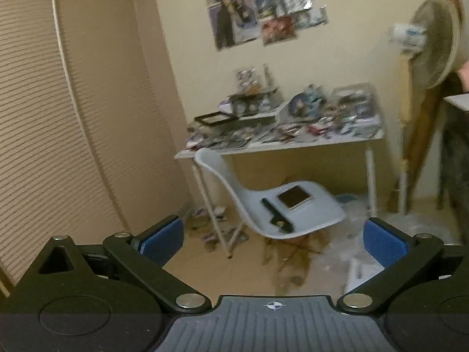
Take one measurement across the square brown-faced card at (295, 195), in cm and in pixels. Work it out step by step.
Actual span ≈ 12.3 cm
Edges: (282, 203), (305, 190)
Apparent span = √((305 - 282)² + (203 - 190)²) = 26 px
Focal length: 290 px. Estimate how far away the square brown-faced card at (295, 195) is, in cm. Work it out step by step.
Depth = focal length · actual span / apparent span = 290 · 12.3 / 26 = 137.2 cm
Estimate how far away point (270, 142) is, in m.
1.198
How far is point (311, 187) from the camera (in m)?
1.334
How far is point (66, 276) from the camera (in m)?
0.053
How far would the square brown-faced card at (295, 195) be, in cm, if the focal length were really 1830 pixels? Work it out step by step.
Depth = focal length · actual span / apparent span = 1830 · 12.3 / 26 = 865.7 cm
